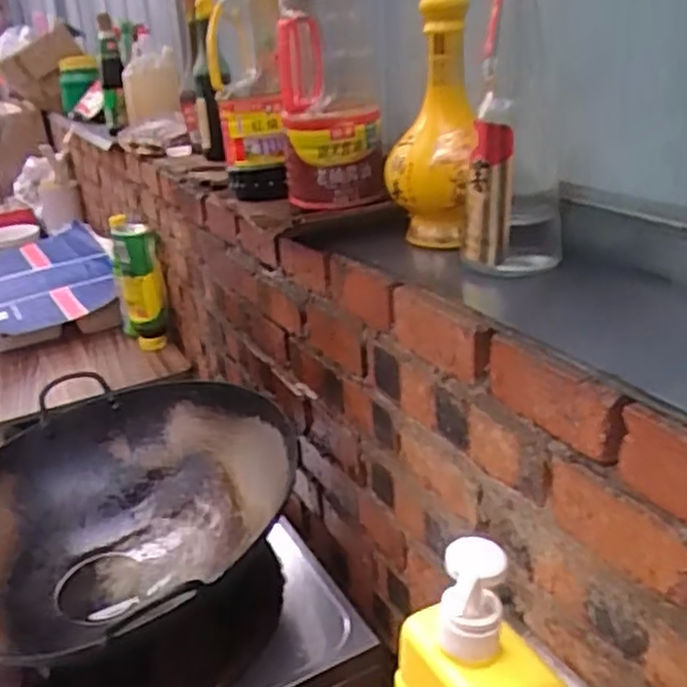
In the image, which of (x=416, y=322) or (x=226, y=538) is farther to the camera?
(x=226, y=538)

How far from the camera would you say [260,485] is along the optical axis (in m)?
0.887

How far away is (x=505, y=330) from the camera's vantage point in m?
0.541

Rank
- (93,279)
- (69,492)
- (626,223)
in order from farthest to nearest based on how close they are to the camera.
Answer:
(93,279) > (69,492) > (626,223)

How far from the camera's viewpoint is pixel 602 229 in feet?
2.149

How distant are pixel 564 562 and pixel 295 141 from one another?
521mm

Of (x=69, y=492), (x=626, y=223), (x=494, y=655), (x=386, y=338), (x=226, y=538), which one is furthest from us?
(x=69, y=492)

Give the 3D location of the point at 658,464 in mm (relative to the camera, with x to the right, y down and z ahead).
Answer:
(179, 69, 428)

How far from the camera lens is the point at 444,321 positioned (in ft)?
1.947

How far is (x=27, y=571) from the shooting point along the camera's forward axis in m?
0.881

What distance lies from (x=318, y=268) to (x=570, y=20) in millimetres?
333

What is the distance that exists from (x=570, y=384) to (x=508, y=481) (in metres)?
0.122

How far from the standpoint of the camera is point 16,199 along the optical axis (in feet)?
7.240

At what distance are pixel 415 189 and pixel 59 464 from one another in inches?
25.26

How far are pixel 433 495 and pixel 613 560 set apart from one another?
0.209m

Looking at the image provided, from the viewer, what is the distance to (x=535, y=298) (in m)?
0.593

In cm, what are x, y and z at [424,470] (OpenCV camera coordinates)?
(7.3, 11.5, 67.3)

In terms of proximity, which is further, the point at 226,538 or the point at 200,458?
the point at 200,458

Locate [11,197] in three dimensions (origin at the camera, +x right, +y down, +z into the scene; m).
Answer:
(-1.017, -0.447, 2.208)

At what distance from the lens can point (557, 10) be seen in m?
0.596

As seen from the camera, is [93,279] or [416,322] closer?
[416,322]

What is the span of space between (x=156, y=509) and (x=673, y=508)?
693 millimetres

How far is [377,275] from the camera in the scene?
68.5 centimetres
